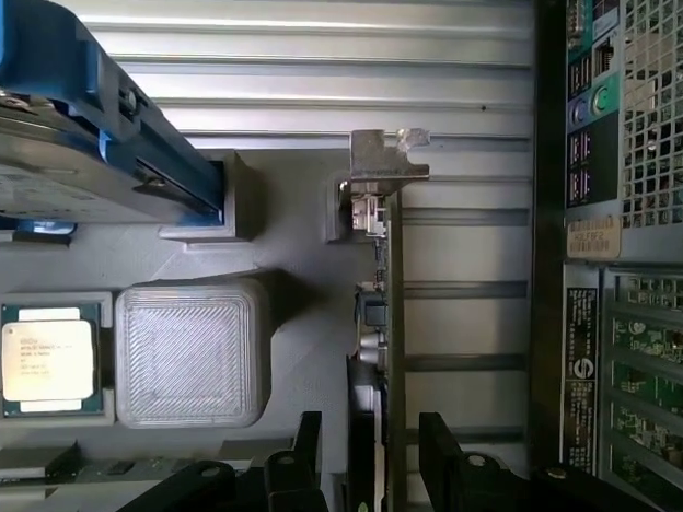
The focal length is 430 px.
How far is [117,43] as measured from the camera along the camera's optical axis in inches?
8.75

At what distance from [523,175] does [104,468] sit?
0.837 feet

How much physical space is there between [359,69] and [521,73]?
87 mm

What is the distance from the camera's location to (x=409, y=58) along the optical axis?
22.8cm

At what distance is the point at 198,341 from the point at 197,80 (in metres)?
0.187

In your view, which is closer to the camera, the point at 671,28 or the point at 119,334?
the point at 119,334

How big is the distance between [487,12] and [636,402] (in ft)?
0.681

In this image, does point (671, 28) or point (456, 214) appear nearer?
point (671, 28)

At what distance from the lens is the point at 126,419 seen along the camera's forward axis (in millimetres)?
80

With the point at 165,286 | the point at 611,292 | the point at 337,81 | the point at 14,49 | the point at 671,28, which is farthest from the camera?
the point at 337,81

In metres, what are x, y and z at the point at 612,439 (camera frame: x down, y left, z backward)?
(0.088, -0.129, -0.204)

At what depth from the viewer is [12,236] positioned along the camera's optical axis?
181 millimetres

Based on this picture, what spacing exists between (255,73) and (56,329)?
159 mm

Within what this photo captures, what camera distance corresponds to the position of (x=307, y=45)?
0.742 ft

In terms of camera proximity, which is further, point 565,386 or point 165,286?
point 565,386

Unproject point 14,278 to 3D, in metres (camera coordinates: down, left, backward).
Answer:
(0.011, 0.163, -0.210)

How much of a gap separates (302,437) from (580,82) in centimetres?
19.6

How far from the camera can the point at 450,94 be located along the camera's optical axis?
229 mm

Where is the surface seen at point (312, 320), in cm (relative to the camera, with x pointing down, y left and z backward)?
(3.3, 1.5, -21.9)

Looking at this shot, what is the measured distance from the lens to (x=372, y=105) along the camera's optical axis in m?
0.227

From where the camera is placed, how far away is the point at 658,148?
0.509 feet

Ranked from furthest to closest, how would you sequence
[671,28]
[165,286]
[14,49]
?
[671,28] → [165,286] → [14,49]

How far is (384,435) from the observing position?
0.482 feet
